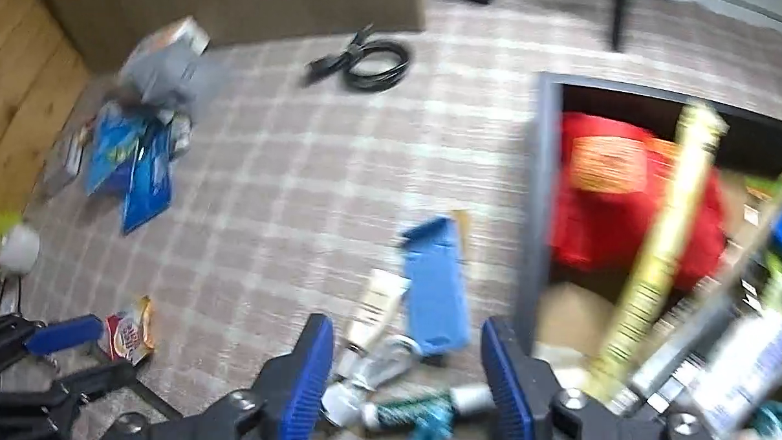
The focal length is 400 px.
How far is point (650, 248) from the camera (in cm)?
16.6
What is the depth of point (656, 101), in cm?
20.5
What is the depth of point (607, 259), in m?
0.196
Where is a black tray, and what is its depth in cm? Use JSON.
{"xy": [535, 204], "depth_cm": 19.4}
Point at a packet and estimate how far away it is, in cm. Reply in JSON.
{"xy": [130, 336], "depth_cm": 25.7}
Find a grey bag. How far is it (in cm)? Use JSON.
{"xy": [166, 61], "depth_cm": 31.9}
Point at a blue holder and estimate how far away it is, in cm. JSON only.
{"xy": [434, 288], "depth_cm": 22.2}
